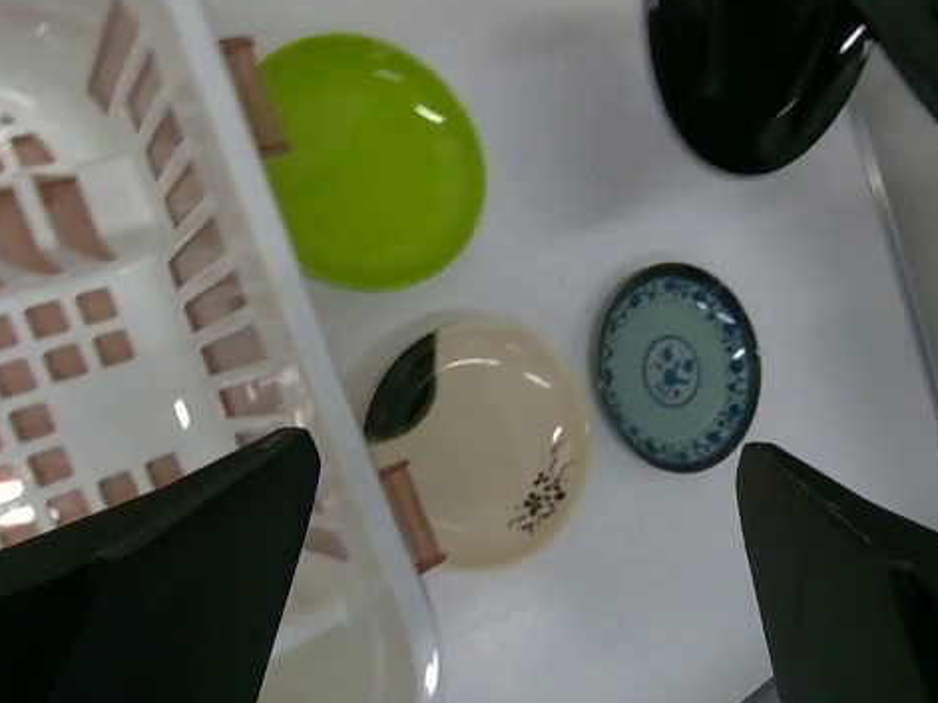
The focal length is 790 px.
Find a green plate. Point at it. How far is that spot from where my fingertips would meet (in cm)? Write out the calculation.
Where the fingertips would meet: at (521, 451), depth ≈ 14.9 cm
Green plate: at (377, 158), depth ≈ 46.8 cm
Forward = object depth − fingertip depth = 46.8 − 14.9 = 31.9 cm
Right of the fingertips ≈ -10.0 cm
Down from the fingertips ≈ -14.0 cm
Straight-line distance = √(forward² + right² + down²) = √(31.9² + (-10.0)² + (-14.0)²) = 36.2 cm
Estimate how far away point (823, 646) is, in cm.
10.2
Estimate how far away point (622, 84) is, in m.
0.573
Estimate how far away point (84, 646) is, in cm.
8.0
